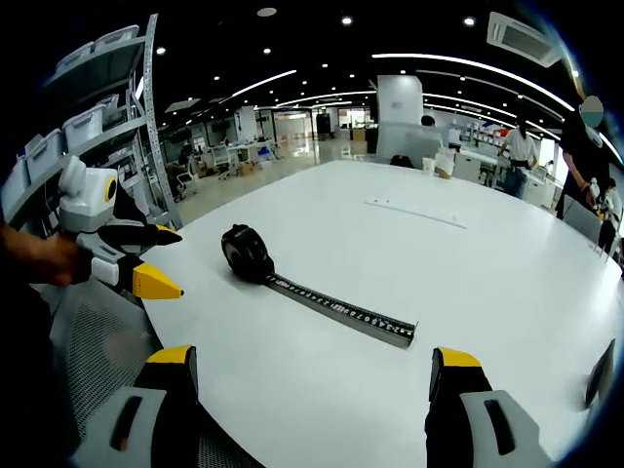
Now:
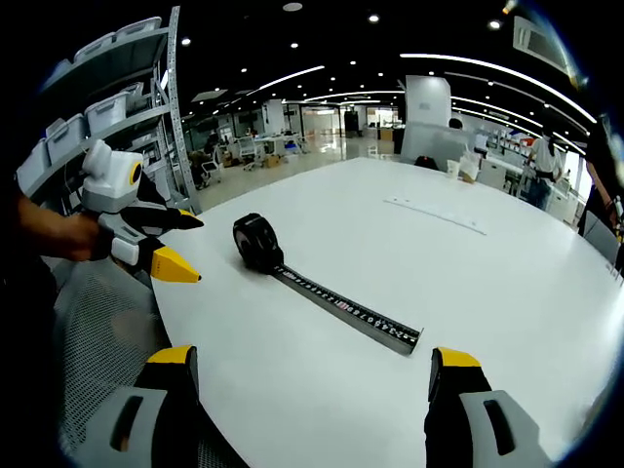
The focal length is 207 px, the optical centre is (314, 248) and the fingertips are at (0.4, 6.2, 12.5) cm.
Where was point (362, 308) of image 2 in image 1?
[358, 309]
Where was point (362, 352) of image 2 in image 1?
[360, 350]
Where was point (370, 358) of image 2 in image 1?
[368, 355]
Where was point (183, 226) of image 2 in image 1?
[162, 242]
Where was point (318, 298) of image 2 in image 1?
[313, 303]
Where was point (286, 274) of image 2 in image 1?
[278, 283]
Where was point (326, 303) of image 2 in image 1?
[321, 307]
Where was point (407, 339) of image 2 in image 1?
[404, 333]
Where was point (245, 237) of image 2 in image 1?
[235, 249]
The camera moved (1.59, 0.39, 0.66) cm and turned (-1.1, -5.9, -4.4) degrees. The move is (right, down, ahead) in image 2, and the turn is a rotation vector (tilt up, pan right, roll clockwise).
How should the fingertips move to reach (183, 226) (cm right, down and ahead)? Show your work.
Same point in image 1: (162, 242)
Lens distortion: too large to triangulate
Depth: about 25.6 cm
Right of the camera: about -19.1 cm
Down from the camera: about -3.2 cm
From the fingertips = (right, down, depth) - fingertips = (-19.1, -3.2, 25.6) - (0.4, 6.2, 12.5) = (-19.5, -9.4, 13.1) cm
Between the fingers? no
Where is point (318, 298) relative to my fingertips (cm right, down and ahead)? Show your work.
Same point in image 1: (313, 303)
Lens distortion: small
With the camera's turn undone = (313, 303) rotated by (1.1, 5.9, 4.4) degrees = (330, 300)
Disparity in x = 330 - 318 = 12 px
Pixels from centre = 330 - 314 = 16 px
Depth = (focal length * move right - pixels from centre * move ahead) / disparity = (207 * 1.59 - 16 * 0.66) / 12 = (329.13 - 10.56) / 12 = 318.57 / 12 = 26.5 cm
Right of the camera: about 0.5 cm
Down from the camera: about 6.6 cm
From the fingertips = (right, down, depth) - fingertips = (0.5, 6.6, 26.5) - (0.4, 6.2, 12.5) = (0.1, 0.4, 14.0) cm
Between the fingers? no
